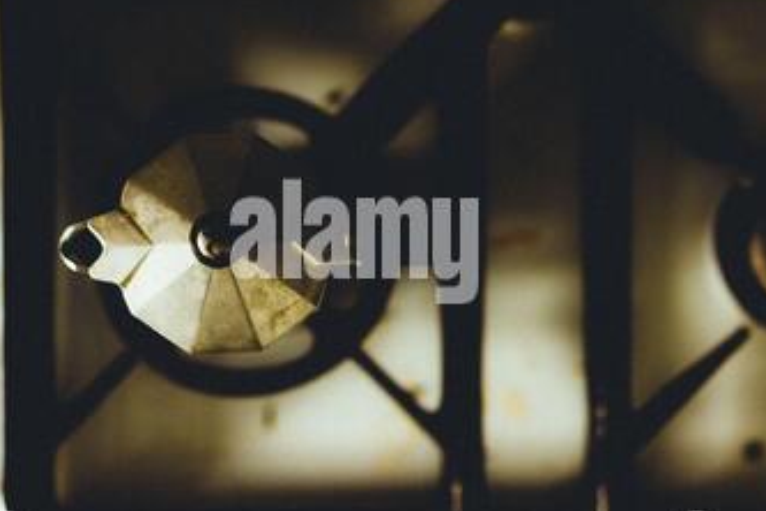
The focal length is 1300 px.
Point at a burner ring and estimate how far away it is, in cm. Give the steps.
Location: (339, 295)
Edge pixels: (224, 90), (267, 392)
Size in pixels = √((267 − 224)² + (392 − 90)²) = 305 px
Physical size ≈ 13.0 cm
Distance from the camera = focal length × physical size ÷ size in pixels = 1300 × 13.0 ÷ 305 = 55.4 cm
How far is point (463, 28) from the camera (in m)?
0.547
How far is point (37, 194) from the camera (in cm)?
54.6
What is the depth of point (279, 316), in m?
0.506
